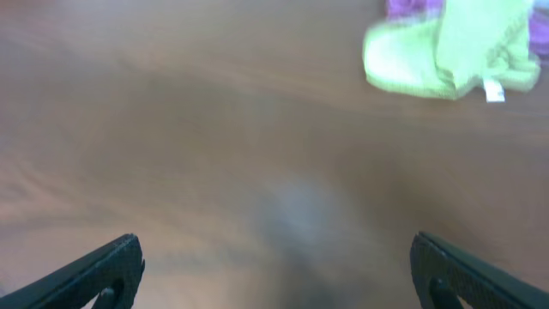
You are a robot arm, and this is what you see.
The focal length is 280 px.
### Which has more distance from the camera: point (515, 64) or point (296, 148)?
Point (515, 64)

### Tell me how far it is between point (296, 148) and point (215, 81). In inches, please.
5.2 inches

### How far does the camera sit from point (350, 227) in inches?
8.6 inches

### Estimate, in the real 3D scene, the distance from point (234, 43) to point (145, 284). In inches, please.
11.9 inches

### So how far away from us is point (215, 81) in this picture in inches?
12.8 inches

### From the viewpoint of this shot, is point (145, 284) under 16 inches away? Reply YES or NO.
YES

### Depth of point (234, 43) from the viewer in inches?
14.7 inches

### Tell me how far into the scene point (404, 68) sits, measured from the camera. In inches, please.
12.9 inches

